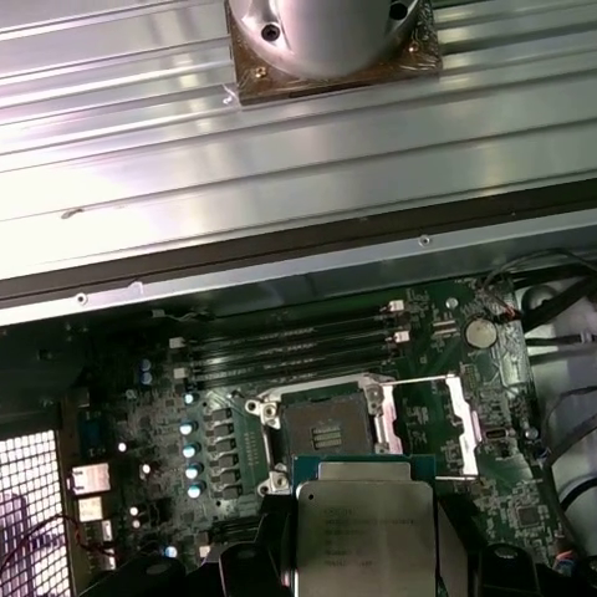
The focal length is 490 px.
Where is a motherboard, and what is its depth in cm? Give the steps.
Pixel: (416, 370)
Edges: (105, 461), (536, 417)
Span in pixels = sqrt((536 - 105)^2 + (461 - 417)^2) = 433 px
Actual span: about 28.4 cm
Depth = focal length * actual span / span in pixels = 490 * 28.4 / 433 = 32.1 cm
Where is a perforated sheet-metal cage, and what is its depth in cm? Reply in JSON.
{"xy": [11, 488], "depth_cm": 25.6}
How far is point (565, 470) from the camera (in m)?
0.335
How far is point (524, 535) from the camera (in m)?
0.319
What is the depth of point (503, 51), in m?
0.382
